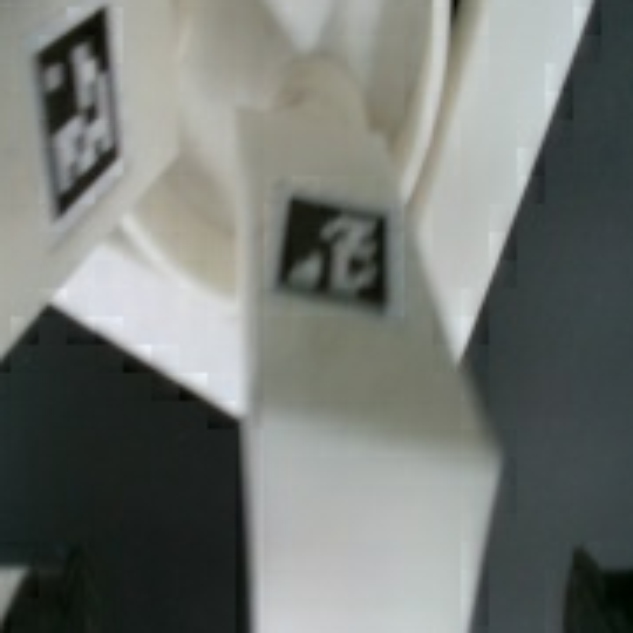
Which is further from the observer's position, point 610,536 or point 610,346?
point 610,536

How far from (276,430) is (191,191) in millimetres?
102

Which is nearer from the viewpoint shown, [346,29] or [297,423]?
[297,423]

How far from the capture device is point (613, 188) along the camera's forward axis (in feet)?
0.541

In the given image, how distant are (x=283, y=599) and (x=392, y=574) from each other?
0.018m

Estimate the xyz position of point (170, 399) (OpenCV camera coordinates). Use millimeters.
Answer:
(-57, 18, 216)

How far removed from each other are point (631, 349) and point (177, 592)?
0.628 ft

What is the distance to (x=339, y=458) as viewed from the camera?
0.259 feet

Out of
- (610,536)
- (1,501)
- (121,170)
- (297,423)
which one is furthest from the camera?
(1,501)

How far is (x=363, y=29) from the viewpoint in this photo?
0.149m

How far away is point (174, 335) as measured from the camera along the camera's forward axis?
16.7 centimetres

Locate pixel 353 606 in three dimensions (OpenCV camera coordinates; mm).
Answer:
(6, 26, 89)

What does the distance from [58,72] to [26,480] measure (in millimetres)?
175

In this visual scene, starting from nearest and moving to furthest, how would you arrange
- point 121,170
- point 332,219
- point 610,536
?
point 332,219, point 121,170, point 610,536

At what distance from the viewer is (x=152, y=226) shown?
0.520ft

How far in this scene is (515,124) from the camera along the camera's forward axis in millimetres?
132

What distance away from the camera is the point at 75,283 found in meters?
0.165

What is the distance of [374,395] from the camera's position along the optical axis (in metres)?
0.080

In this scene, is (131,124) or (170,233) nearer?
(131,124)

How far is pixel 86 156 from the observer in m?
0.114

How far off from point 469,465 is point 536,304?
11.7 cm

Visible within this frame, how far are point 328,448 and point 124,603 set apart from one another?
0.709 ft

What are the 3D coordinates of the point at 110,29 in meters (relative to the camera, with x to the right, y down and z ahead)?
(-0.042, -0.033, 0.113)
